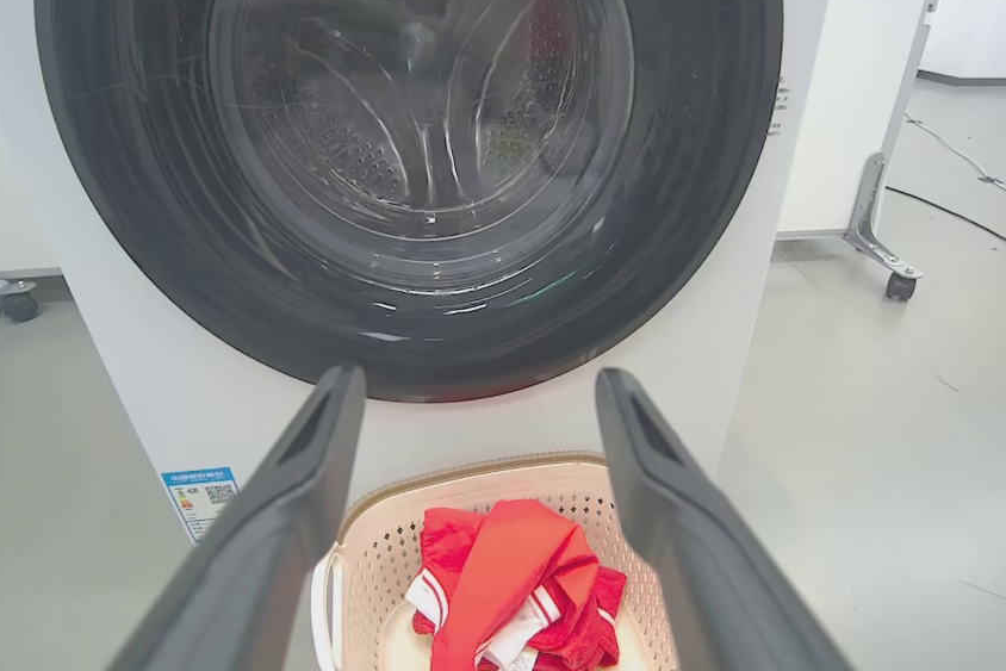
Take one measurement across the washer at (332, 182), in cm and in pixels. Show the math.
Physical span: about 56.7 cm
Edge pixels: (26, 182), (784, 182)
Span in pixels = 784 - 26 = 758 px
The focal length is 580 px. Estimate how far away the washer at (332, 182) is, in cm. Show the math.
Distance = focal length * physical span / span in pixels = 580 * 56.7 / 758 = 43.4 cm
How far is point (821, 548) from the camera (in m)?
0.612
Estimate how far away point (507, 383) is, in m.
0.490
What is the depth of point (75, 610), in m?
0.561
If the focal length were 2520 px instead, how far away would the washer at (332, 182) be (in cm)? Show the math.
Distance = focal length * physical span / span in pixels = 2520 * 56.7 / 758 = 188.5 cm
